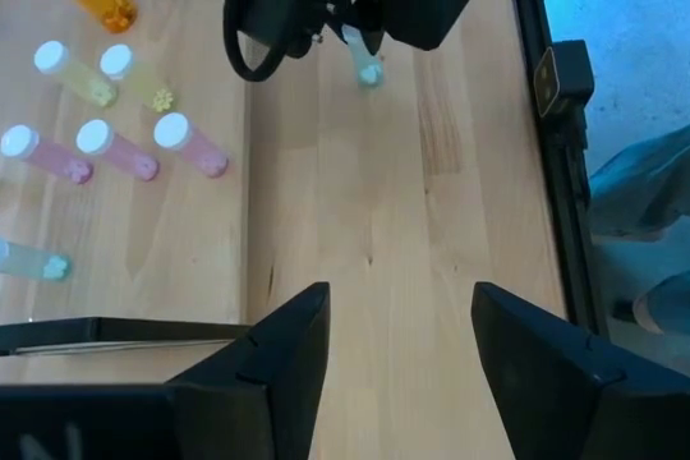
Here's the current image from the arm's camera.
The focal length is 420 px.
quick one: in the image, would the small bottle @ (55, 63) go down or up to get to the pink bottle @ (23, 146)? down
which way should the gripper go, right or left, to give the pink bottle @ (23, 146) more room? right
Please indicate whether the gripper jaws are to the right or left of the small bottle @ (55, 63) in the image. right
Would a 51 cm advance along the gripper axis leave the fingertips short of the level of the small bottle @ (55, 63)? no
